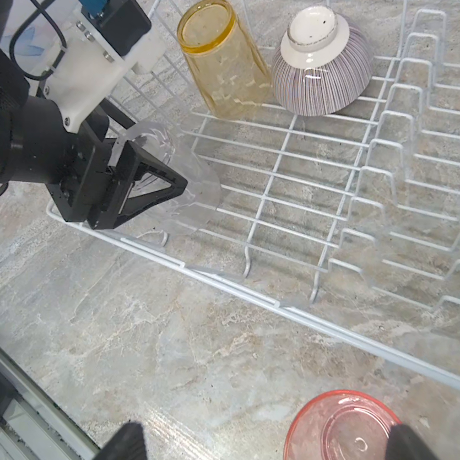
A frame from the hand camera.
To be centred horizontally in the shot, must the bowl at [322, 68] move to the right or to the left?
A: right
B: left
B
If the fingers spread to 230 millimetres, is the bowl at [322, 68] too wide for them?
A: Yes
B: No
B
